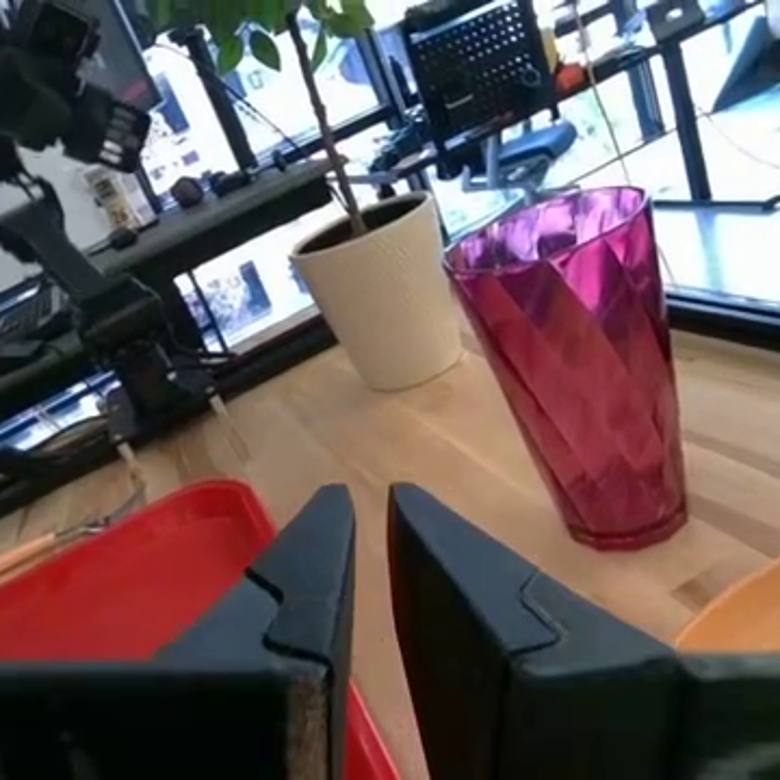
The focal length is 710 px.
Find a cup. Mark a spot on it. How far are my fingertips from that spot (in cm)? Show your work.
Where the fingertips would meet: pixel (374, 512), depth ≈ 10.9 cm
Cup: pixel (579, 356), depth ≈ 29.4 cm
Forward = object depth - fingertip depth = 29.4 - 10.9 = 18.5 cm
Right of the fingertips ≈ 10.3 cm
Down from the fingertips ≈ -3.3 cm
Total distance = √(forward² + right² + down²) = √(18.5² + 10.3² + (-3.3)²) = 21.4 cm
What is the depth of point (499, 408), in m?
0.517
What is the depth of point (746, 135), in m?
3.632
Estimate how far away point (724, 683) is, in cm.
3.6
